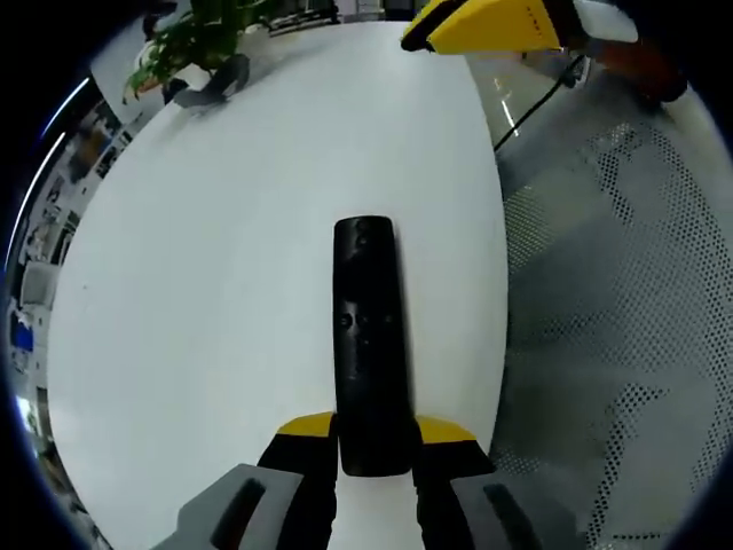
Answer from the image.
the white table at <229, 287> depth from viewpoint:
15.5 centimetres
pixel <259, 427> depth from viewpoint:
12.4 centimetres
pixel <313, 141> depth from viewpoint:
20.2 centimetres
